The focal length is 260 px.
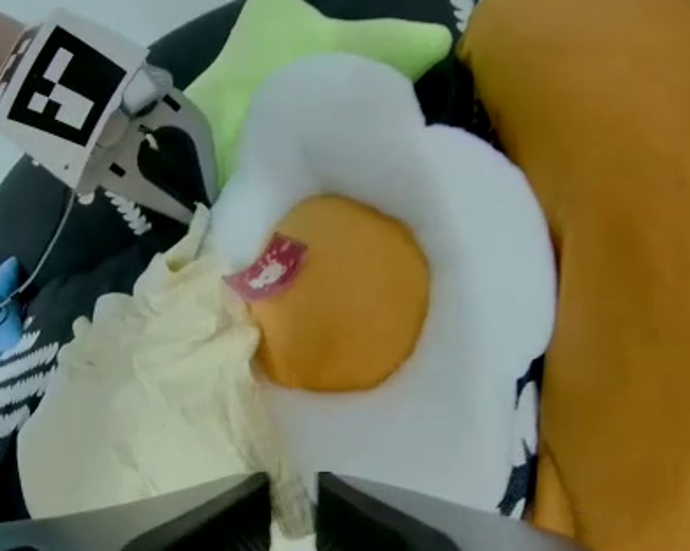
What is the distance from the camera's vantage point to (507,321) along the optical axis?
0.444ft

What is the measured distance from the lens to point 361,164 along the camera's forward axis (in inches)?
6.78

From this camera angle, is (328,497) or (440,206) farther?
(440,206)

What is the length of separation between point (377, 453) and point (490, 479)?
63 mm

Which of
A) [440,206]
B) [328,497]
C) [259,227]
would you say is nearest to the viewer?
[328,497]

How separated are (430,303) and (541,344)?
6.4 cm

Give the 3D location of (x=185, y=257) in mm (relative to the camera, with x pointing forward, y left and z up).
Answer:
(215, 140, 21)

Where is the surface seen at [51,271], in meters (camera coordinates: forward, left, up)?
(0.408, 0.668, 0.057)

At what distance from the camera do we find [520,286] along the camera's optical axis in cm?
13.7

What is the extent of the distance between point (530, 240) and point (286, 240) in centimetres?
14.4

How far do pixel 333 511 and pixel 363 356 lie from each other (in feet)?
0.269

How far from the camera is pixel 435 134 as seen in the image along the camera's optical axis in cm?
15.4

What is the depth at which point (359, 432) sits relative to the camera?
0.423 ft

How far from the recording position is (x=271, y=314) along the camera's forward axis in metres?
0.158

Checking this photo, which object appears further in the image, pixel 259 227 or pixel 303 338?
pixel 259 227

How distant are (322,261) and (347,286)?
0.023 metres

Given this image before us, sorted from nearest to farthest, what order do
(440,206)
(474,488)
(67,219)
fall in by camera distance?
1. (474,488)
2. (440,206)
3. (67,219)

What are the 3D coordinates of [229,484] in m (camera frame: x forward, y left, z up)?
(0.071, 0.040, -0.075)

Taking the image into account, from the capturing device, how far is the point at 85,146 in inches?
4.80

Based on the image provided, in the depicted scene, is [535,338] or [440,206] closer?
[535,338]

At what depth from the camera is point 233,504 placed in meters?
0.059

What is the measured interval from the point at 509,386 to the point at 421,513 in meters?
0.092

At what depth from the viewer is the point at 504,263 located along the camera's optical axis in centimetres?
14.3
